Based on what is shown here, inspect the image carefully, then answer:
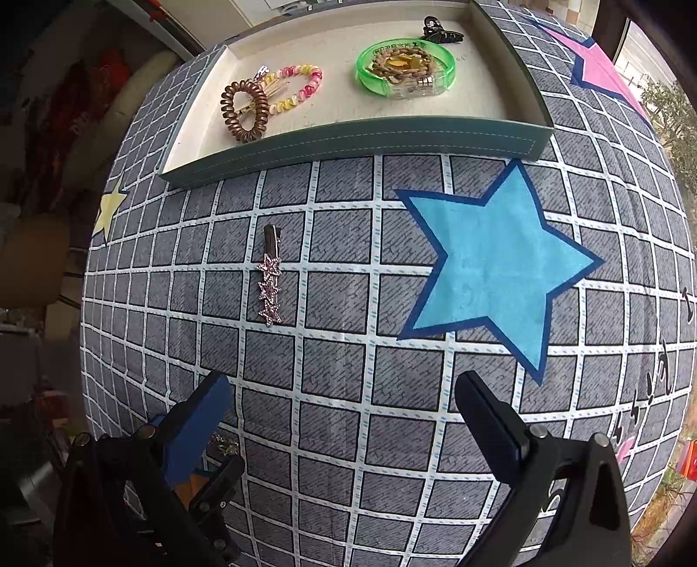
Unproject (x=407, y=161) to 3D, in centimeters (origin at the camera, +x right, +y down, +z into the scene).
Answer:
(4.1, -8.5, 14.9)

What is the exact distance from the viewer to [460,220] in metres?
0.14

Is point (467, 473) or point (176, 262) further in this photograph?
point (176, 262)

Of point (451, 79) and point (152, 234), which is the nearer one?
point (451, 79)

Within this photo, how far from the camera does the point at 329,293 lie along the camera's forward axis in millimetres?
154

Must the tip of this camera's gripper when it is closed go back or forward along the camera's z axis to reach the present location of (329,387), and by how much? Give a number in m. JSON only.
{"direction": "forward", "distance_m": 0.020}

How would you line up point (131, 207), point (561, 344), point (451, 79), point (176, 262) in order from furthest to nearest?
point (131, 207) → point (176, 262) → point (451, 79) → point (561, 344)

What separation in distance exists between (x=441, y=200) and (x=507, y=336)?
85mm

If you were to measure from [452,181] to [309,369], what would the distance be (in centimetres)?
14.1

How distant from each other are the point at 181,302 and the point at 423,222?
0.624 feet

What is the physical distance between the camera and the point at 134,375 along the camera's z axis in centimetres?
21.0

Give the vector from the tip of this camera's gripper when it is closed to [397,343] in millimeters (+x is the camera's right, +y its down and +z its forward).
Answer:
(29, -12, 12)

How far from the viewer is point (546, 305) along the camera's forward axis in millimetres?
117

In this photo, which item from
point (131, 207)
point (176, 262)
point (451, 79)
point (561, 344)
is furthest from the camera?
point (131, 207)

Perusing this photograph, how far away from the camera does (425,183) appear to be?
14.4cm

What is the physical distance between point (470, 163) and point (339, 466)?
0.20 metres

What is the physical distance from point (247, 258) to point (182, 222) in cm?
9.1

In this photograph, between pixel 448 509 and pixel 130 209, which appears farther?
pixel 130 209

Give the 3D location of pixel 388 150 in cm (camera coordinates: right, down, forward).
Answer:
(3.0, -9.2, 14.9)

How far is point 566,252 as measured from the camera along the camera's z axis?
4.51 inches

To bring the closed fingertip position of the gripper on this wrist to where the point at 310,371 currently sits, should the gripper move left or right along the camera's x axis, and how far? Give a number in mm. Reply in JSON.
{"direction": "left", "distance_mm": 19}

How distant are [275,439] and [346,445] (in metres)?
0.05

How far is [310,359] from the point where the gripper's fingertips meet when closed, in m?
0.03

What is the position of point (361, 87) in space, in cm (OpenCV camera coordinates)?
(1.5, -16.2, 16.0)

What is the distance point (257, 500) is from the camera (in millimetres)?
156

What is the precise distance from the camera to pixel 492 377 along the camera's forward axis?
0.12 metres

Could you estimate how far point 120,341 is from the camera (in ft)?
0.73
